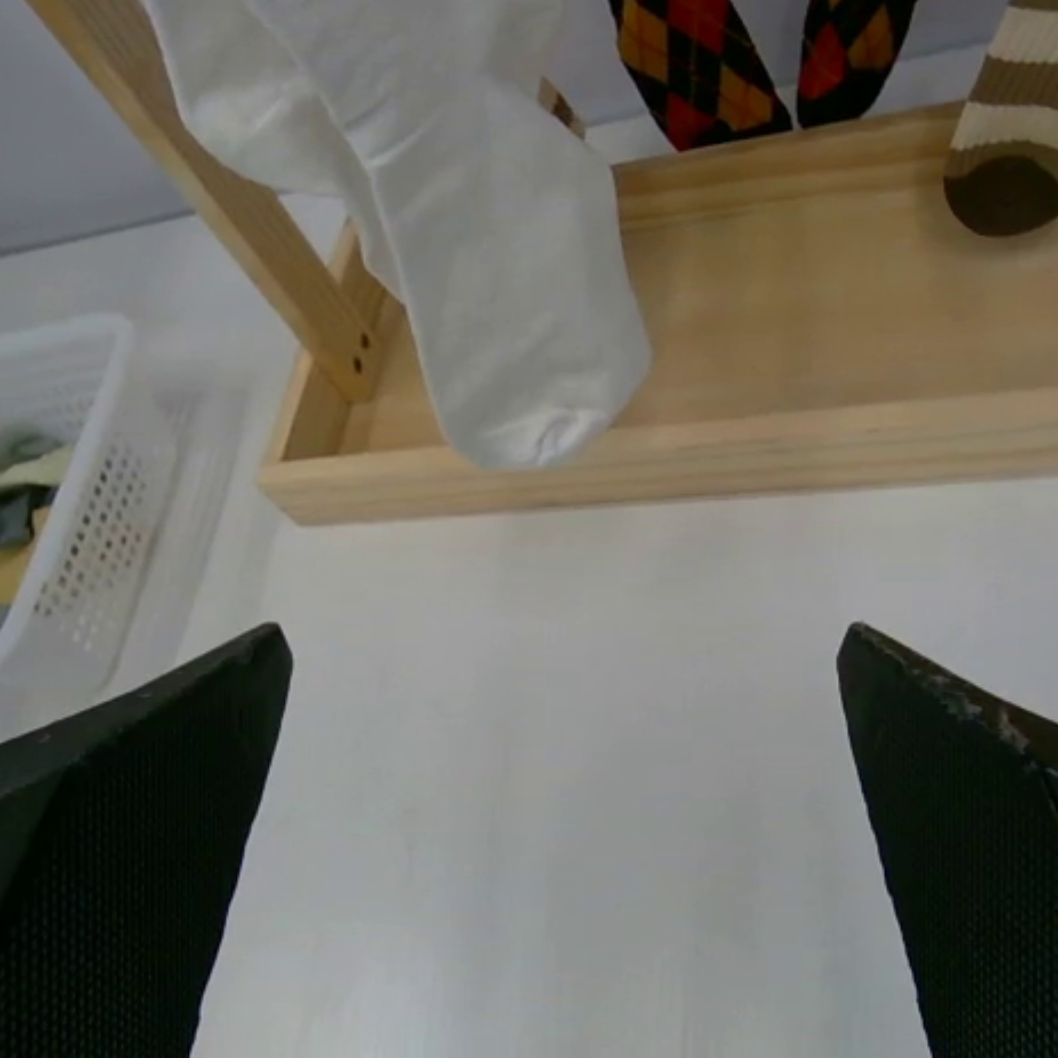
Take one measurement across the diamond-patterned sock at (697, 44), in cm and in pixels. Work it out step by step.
Physical size ≈ 7.1 cm
Edge pixels: (633, 77), (741, 23)
Apparent size = √((741 − 633)² + (77 − 23)²) = 121 px
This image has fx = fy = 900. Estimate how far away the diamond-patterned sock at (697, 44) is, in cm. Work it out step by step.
Depth = focal length × physical size / apparent size = 900 × 7.1 / 121 = 52.8 cm
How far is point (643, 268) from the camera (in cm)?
60.1
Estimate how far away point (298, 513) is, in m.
0.562
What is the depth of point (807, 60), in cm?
52.3
